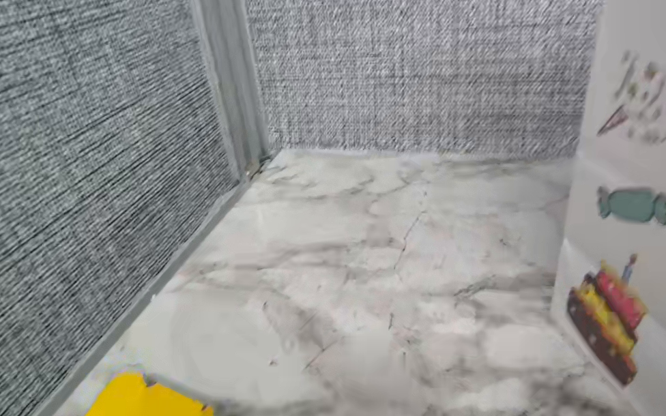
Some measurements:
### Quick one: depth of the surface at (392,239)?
36.8 cm.

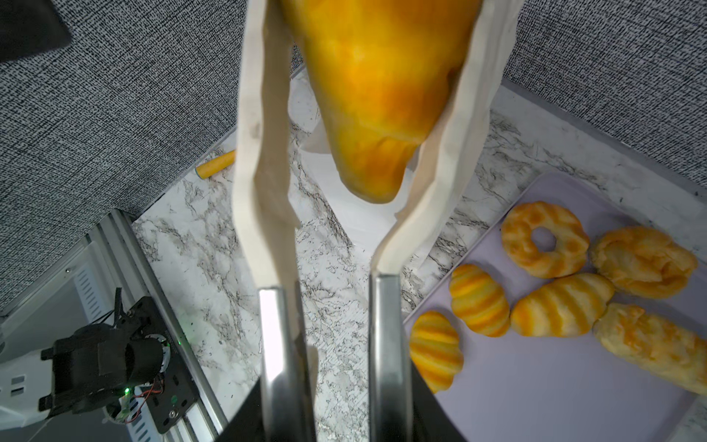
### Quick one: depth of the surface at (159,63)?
44.3 cm.

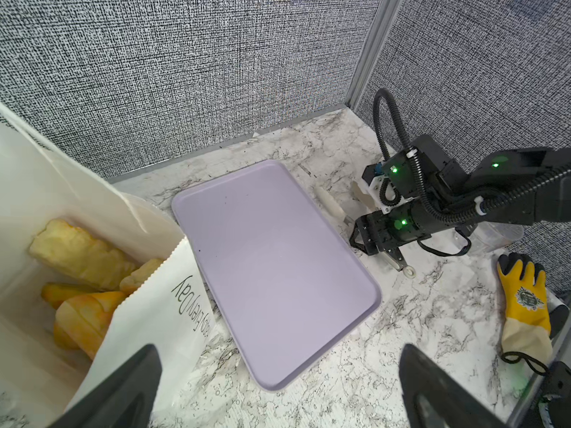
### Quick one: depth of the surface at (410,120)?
71.9 cm.

